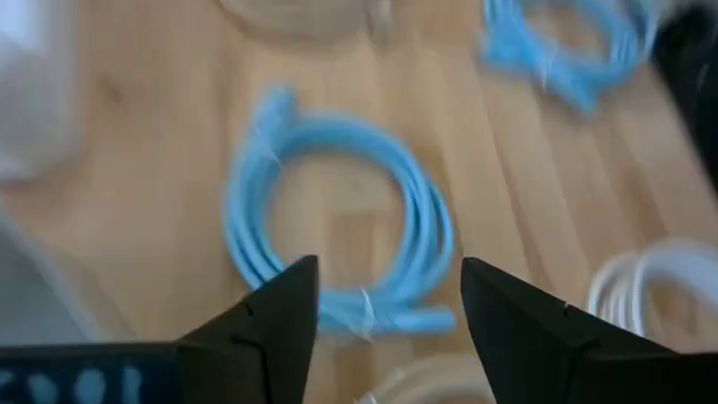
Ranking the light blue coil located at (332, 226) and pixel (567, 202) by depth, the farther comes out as pixel (567, 202).
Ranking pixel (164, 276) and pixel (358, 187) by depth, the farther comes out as pixel (358, 187).
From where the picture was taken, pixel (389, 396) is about 0.197 m away.
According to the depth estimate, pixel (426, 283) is 0.212 m from the camera.
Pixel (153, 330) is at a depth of 0.186 m.
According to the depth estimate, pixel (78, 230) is 0.196 m from the camera.
